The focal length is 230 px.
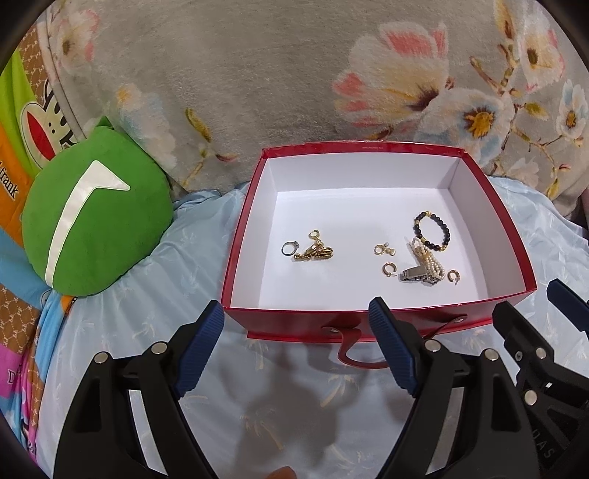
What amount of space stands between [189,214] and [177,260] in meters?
0.112

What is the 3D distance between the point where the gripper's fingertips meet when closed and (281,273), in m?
0.164

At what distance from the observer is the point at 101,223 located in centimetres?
28.5

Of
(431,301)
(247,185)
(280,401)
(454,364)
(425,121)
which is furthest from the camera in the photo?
(247,185)

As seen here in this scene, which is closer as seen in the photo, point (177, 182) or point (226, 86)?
point (226, 86)

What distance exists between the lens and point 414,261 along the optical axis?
27.2 cm

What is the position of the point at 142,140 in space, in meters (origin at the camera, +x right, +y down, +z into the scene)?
(-0.278, -0.181, 0.318)

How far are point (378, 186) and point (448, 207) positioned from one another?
13.0 centimetres

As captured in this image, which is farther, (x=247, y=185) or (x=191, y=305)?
(x=247, y=185)

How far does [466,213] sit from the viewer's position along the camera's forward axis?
0.940 ft

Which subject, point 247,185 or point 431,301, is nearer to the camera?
point 431,301

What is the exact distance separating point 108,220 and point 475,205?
597mm

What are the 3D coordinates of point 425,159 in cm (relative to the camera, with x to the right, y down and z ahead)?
(20.9, -12.7, 30.2)

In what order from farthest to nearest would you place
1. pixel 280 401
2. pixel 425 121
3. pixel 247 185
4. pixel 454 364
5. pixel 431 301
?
pixel 247 185, pixel 425 121, pixel 431 301, pixel 280 401, pixel 454 364

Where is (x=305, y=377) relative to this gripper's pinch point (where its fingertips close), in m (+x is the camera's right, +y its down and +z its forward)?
(0.012, 0.109, 0.075)

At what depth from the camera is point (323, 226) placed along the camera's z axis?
1.083 ft

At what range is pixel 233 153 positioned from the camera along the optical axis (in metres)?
0.362

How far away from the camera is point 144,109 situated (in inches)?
10.63

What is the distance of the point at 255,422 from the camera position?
17.1 centimetres

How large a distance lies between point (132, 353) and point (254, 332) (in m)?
0.189

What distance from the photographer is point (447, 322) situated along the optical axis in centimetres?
18.1

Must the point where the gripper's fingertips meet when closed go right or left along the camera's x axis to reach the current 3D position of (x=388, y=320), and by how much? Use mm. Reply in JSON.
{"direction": "right", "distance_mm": 40}

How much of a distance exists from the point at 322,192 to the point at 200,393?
0.344 m

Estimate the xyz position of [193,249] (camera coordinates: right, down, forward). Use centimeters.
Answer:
(-15.4, 1.6, 32.4)

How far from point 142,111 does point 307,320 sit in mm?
398

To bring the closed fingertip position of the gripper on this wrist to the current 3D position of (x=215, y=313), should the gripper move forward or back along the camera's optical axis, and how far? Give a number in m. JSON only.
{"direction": "back", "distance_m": 0.034}

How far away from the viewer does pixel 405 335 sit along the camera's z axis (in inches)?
2.95
